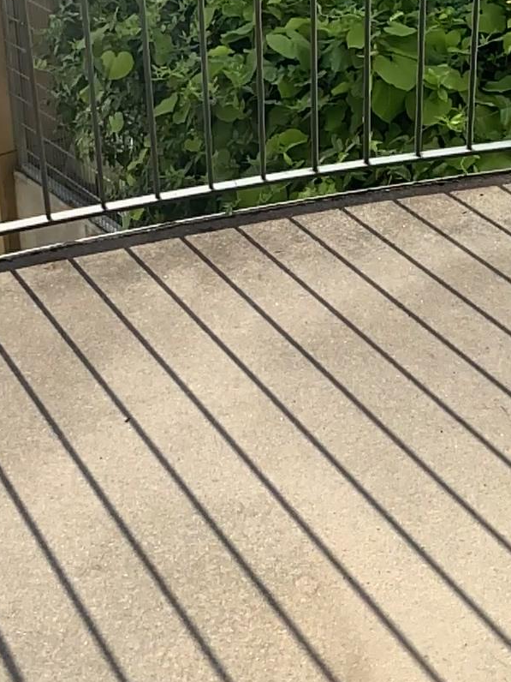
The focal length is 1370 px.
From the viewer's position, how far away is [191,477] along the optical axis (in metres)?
2.30

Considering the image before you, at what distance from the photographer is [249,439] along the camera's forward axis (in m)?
2.39

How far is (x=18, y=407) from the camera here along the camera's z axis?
2.48 meters

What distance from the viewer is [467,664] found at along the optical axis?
77.0 inches

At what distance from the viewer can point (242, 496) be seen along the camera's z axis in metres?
2.26

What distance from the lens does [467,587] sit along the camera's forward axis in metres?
2.09
